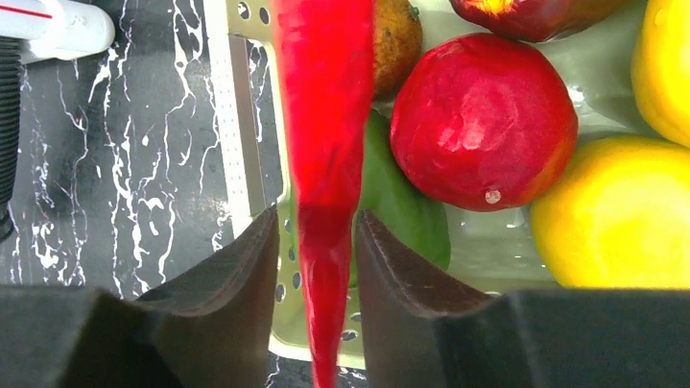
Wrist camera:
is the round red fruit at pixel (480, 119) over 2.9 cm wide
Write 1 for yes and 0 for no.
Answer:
1
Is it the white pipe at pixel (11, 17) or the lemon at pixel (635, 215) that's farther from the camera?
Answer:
The white pipe.
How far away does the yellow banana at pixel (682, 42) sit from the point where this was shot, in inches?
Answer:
~4.7 in.
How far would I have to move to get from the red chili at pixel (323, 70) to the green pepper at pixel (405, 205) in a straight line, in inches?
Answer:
~3.0 in.
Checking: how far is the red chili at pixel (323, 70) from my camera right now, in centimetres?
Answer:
~12.7 cm.
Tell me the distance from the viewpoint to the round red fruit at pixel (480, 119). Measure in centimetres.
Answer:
~14.7 cm.
